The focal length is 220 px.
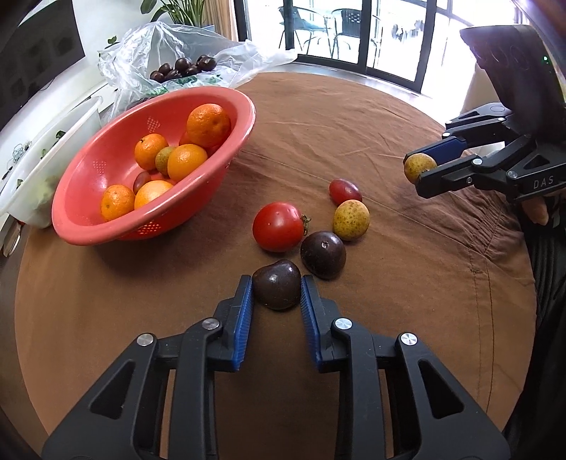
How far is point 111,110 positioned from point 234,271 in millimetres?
290

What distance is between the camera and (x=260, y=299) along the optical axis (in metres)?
0.116

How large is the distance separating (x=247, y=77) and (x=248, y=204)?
22.1 centimetres

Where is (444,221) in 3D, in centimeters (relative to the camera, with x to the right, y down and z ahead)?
(14.6, -0.4, 14.8)

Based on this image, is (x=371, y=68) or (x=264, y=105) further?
(x=371, y=68)

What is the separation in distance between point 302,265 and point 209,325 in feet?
0.255

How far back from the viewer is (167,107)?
0.197 metres

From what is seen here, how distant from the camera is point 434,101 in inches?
53.87

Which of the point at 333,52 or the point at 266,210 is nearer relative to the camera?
the point at 266,210

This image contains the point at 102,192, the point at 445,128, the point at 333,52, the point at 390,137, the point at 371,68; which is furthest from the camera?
the point at 333,52

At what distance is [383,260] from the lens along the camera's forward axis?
13.6 cm

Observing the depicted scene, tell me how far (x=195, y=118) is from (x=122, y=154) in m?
0.114

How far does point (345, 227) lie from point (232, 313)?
0.088 metres

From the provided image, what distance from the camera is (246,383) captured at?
3.89 inches

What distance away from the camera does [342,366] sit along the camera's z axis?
62mm

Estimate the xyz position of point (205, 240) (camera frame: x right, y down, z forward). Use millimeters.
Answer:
(-51, 10, 152)

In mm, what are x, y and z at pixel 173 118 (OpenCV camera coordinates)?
(-116, -122, 206)

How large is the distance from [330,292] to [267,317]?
41 millimetres

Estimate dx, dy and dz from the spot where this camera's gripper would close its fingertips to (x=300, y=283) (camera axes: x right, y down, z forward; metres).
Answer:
(0.014, -0.003, -0.010)

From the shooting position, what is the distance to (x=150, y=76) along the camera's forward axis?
268mm

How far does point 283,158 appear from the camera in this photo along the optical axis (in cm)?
19.7

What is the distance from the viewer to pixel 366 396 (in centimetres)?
4.1

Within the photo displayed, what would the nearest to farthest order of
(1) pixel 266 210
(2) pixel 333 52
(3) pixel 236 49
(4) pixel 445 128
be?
(1) pixel 266 210 < (4) pixel 445 128 < (3) pixel 236 49 < (2) pixel 333 52

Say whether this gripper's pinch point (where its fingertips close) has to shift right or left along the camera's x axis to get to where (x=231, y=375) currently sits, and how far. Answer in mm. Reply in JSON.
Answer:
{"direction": "left", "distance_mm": 25}

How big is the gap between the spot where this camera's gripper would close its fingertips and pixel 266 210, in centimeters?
4.5

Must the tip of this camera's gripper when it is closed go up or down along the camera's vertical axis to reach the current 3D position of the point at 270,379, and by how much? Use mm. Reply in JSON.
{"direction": "down", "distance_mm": 50}

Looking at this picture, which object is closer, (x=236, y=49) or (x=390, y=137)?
(x=390, y=137)
